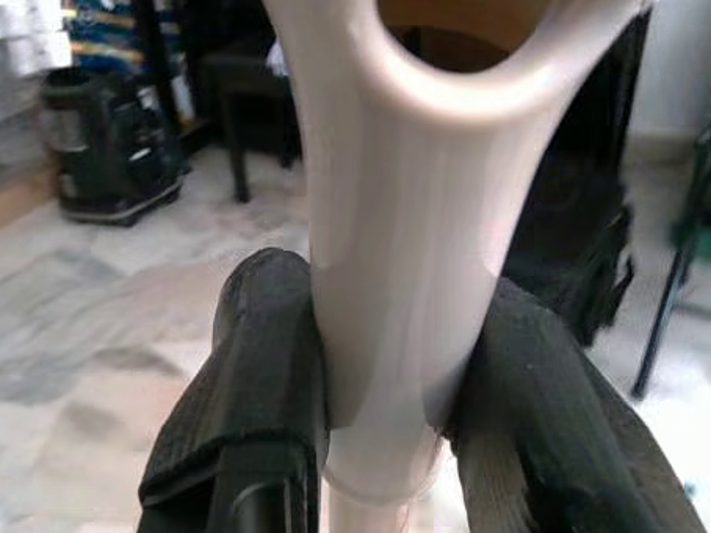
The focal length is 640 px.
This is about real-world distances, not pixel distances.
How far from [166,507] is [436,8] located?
0.057 m

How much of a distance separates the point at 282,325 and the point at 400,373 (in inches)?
0.60

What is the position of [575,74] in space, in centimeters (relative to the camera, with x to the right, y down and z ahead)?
(2.1, -1.8, 6.0)

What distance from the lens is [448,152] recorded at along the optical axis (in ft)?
0.188

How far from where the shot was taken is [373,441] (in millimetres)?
92

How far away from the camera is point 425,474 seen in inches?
4.09

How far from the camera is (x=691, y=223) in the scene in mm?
1046

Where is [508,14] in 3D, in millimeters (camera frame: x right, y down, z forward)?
(15, -25, 64)

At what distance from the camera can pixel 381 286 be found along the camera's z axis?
0.068 m

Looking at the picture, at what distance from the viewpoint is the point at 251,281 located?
0.088 meters

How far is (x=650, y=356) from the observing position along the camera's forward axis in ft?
3.707

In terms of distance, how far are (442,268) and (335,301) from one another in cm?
1.4

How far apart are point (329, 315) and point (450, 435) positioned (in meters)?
0.029

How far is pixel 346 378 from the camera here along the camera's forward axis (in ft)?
0.262

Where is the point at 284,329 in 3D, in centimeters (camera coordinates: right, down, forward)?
(-0.9, 0.7, 7.6)

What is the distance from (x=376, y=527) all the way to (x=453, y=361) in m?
0.059

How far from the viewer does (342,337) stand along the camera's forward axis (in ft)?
0.249

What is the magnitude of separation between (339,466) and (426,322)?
0.042m
